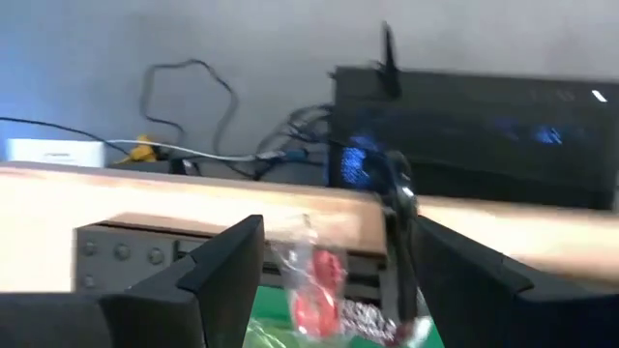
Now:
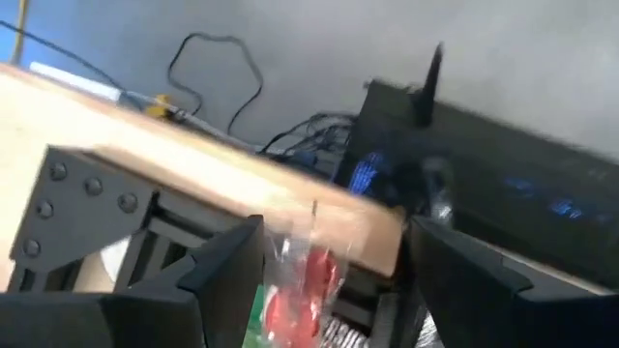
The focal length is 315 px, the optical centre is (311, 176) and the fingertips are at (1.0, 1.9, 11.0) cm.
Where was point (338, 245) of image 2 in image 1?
[334, 241]
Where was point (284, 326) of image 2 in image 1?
[310, 318]
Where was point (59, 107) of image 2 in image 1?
[70, 192]
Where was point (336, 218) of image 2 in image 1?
[329, 219]
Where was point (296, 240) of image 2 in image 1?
[299, 248]
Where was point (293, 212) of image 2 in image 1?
[290, 224]
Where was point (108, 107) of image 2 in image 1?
[112, 179]
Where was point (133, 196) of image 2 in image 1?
[158, 250]
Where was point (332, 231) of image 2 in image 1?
[326, 231]
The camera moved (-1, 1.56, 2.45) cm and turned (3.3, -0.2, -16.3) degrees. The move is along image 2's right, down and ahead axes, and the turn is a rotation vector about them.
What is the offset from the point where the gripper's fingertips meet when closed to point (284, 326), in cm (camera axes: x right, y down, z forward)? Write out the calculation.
In image 1: (310, 318)
Lens distortion: small
Without the rotation = (310, 318) rotated by (-3.3, 0.2, 16.3) degrees = (268, 334)
Parallax in x = 268 - 284 = -16 px
Pixels from centre = 268 - 311 = -43 px
Depth = (focal length * move right - pixels from centre * move ahead) / parallax = (315 * (-1) - (-43) * 2.45) / (-16) = (-315 - (-105.35)) / (-16) = -209.65 / (-16) = 13.1 cm
Right of the camera = (x - centre x) * depth / focal length = (284 - 311) * 13.1 / 315 = -1.1 cm
Down from the camera = (y - centre y) * depth / focal length = (326 - 176) * 13.1 / 315 = 6.2 cm
From the fingertips = (right, down, depth) - fingertips = (-1.1, 6.2, 13.1) - (1.0, 1.9, 11.0) = (-2.1, 4.3, 2.1) cm
Is that point where the fingertips would close? no
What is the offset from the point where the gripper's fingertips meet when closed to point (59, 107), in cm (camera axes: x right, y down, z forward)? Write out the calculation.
In image 1: (70, 192)
Lens distortion: small
Without the rotation = (70, 192) rotated by (-3.3, 0.2, 16.3) degrees = (75, 142)
Parallax in y = 142 - 107 = 35 px
Pixels from centre = 142 - 176 = -34 px
Depth = (focal length * move down - pixels from centre * move ahead) / parallax = (315 * 1.56 - (-34) * 2.45) / 35 = (491.4 - (-83.3)) / 35 = 574.7 / 35 = 16.4 cm
Right of the camera ~ -13.3 cm
Down from the camera ~ -3.7 cm
From the fingertips = (right, down, depth) - fingertips = (-13.3, -3.7, 16.4) - (1.0, 1.9, 11.0) = (-14.3, -5.6, 5.4) cm
Is that point where the fingertips would close? no
